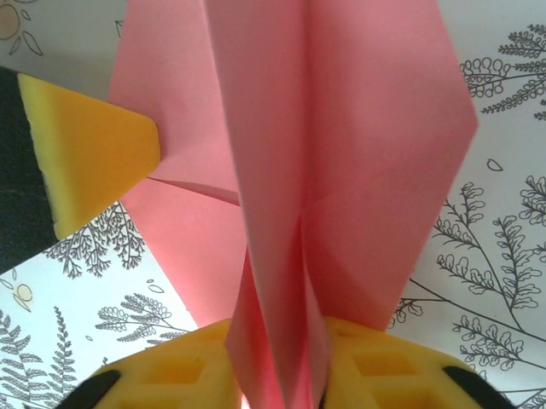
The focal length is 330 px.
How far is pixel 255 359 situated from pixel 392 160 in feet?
0.209

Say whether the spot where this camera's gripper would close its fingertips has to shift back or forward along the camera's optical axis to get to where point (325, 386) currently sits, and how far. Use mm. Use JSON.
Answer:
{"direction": "back", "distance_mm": 24}

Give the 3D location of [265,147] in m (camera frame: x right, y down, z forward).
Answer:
(-0.002, -0.014, 0.084)

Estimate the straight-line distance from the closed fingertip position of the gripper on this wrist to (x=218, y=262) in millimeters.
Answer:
30

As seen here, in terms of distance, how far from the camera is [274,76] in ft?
0.275

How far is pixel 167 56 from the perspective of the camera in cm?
10.2

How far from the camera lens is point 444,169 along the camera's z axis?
89 mm

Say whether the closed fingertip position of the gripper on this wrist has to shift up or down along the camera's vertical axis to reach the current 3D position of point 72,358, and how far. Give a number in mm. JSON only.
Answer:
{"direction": "down", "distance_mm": 27}

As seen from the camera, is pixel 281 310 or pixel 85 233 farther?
pixel 85 233

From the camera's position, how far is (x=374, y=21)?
8.5 cm

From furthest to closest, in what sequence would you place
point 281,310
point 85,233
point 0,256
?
point 85,233 > point 281,310 > point 0,256

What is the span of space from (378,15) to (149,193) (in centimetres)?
8.6

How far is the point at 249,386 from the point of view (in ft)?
0.270

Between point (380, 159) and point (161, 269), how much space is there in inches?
3.21

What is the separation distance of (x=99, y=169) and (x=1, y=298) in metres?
0.104

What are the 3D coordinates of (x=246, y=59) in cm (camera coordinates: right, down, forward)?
(-0.7, -3.6, 8.1)

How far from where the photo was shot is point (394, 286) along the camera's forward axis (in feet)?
0.317

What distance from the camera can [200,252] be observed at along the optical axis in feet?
0.361

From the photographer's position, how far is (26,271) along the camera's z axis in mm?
132

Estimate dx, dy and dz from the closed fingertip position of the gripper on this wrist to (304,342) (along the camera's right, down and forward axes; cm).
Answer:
(0.7, 0.5, 0.3)

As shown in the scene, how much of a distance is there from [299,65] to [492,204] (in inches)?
2.53

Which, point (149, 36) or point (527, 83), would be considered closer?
point (527, 83)

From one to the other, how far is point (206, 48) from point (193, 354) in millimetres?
83

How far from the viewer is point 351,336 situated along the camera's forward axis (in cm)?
7.6

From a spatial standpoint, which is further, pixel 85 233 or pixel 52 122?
pixel 85 233

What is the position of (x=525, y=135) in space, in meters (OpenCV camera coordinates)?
(0.064, -0.018, 0.085)

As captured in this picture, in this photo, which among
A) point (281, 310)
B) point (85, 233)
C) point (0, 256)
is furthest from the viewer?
point (85, 233)
